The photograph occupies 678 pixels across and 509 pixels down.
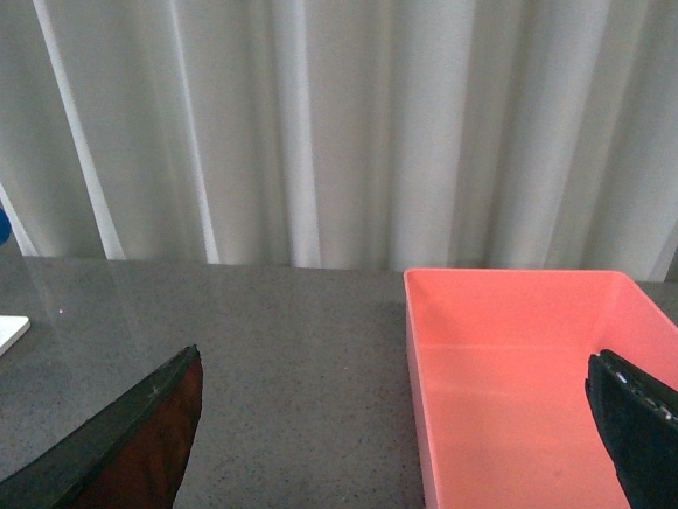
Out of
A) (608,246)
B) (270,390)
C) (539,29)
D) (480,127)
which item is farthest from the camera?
(608,246)

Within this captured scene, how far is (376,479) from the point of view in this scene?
392 millimetres

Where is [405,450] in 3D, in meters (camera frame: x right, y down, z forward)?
(0.060, 0.177, 0.417)

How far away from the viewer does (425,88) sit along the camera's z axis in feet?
1.886

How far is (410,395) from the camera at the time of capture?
0.476 meters

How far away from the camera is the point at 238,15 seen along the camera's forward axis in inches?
22.44

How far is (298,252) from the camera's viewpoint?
2.365ft

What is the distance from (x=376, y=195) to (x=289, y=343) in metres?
0.257

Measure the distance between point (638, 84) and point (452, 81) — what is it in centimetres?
23.7

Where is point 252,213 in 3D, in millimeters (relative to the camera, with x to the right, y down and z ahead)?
(-130, -63, 707)

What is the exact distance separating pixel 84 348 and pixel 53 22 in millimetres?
391

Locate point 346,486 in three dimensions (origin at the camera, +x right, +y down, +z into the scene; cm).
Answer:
(0.6, 19.5, 38.8)

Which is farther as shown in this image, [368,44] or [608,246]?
[608,246]

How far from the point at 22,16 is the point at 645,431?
0.766 meters

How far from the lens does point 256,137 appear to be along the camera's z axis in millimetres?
655

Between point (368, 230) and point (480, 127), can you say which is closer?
point (480, 127)

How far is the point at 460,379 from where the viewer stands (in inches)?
19.37

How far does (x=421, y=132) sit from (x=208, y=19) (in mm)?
294

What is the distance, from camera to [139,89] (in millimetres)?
631

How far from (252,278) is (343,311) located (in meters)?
0.160

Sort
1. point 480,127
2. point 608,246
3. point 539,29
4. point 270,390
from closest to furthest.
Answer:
1. point 270,390
2. point 539,29
3. point 480,127
4. point 608,246

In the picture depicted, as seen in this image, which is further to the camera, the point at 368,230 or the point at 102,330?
the point at 368,230

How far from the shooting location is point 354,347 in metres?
0.546
